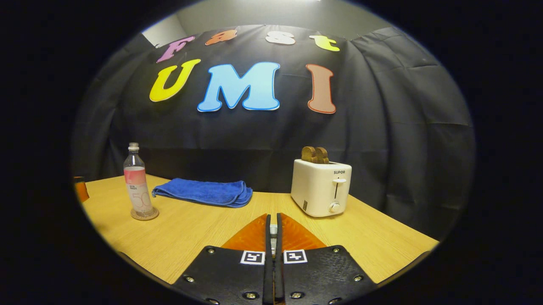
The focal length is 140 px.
> distance from camera to the lid near [273, 231] (centimeters)?
10.3
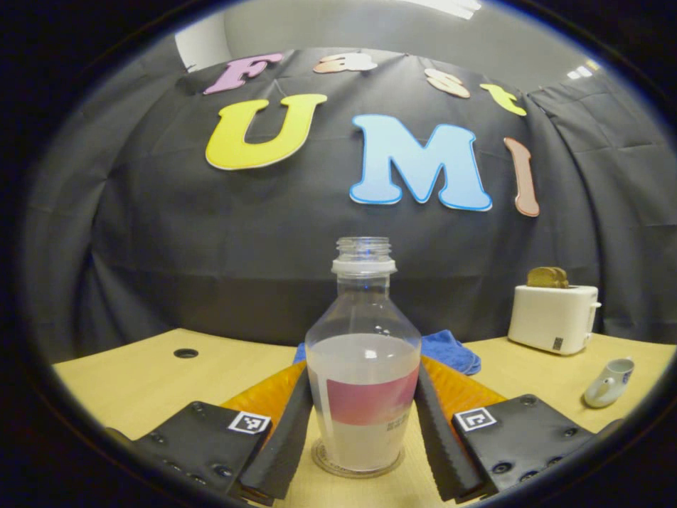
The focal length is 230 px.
> distance from camera to pixel [482, 316] (centimeters)?
51.6
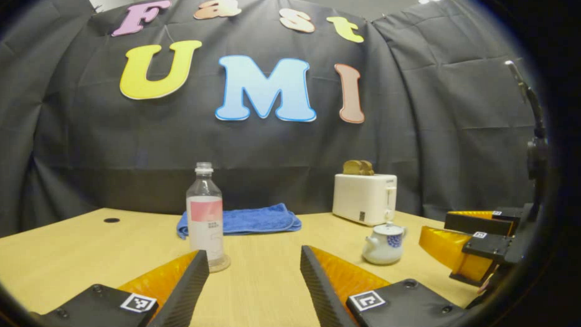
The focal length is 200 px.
> distance from camera to pixel [88, 129] (centimeters)?
47.6
